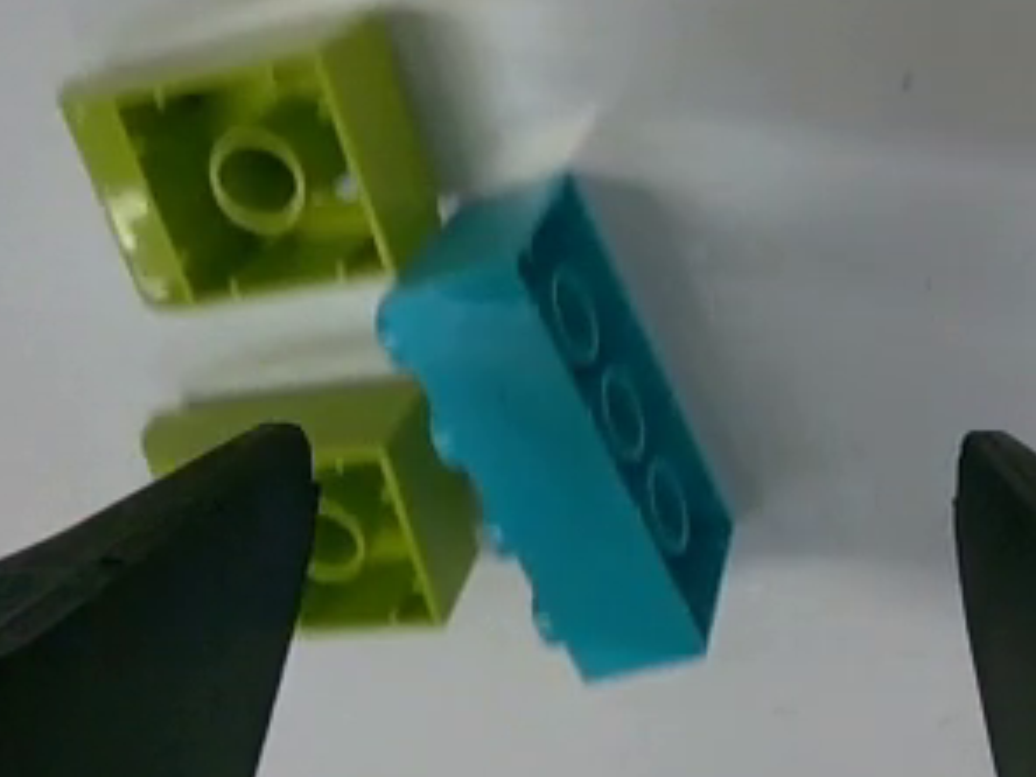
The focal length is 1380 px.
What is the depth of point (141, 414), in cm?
22.4
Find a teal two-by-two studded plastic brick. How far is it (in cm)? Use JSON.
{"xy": [523, 341], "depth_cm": 17.2}
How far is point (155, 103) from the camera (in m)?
0.177
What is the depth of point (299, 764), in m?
0.253
